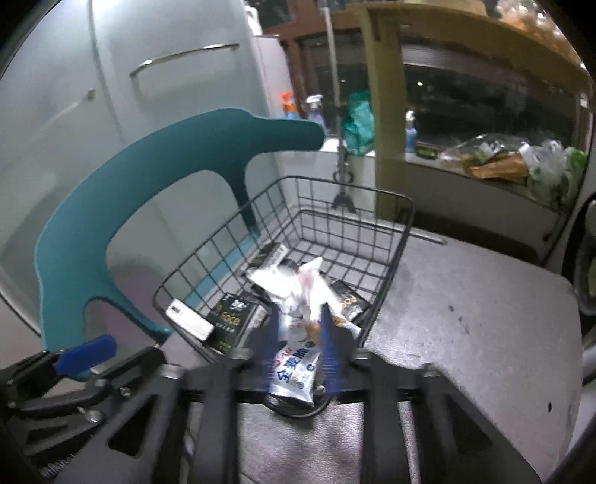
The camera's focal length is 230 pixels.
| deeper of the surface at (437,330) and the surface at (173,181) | The surface at (173,181). |
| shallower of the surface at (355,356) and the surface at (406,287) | The surface at (355,356). |
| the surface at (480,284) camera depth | 27 cm. |
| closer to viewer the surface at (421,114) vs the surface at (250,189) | The surface at (421,114). |
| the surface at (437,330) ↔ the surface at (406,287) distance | 8 cm. |
